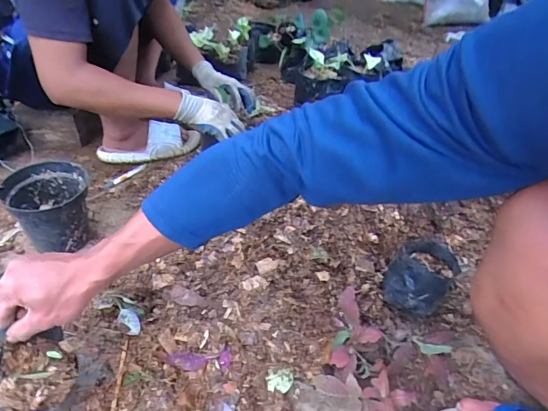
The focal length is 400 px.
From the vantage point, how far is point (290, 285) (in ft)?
2.185

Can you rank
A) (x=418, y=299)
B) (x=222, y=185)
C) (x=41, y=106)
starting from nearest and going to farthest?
1. (x=222, y=185)
2. (x=418, y=299)
3. (x=41, y=106)

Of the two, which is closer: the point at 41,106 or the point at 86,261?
the point at 86,261

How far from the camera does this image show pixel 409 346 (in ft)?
1.990

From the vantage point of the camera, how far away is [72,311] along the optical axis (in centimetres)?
41.9

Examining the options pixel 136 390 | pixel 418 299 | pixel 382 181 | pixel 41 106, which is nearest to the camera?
pixel 382 181

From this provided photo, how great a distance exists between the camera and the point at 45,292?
1.307 feet

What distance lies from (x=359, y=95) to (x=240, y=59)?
1.326 metres

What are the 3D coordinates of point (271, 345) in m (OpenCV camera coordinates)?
(-0.005, 0.214, 0.610)

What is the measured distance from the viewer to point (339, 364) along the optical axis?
0.582 metres

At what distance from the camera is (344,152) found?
32.3cm

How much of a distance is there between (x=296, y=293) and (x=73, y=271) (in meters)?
0.354

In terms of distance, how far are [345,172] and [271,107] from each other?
1124 millimetres

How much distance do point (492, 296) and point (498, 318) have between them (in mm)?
14

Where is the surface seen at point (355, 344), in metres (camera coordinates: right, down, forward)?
(0.120, 0.205, 0.601)

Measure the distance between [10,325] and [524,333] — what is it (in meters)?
0.489

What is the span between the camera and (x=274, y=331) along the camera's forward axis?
611mm

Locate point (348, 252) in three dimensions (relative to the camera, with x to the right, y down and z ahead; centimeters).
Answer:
(12.7, 8.1, 69.8)

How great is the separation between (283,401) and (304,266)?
21.3 centimetres

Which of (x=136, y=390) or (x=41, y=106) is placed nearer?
(x=136, y=390)

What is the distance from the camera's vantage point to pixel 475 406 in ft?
1.778

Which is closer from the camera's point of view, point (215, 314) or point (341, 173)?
point (341, 173)

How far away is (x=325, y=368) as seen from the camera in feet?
1.911
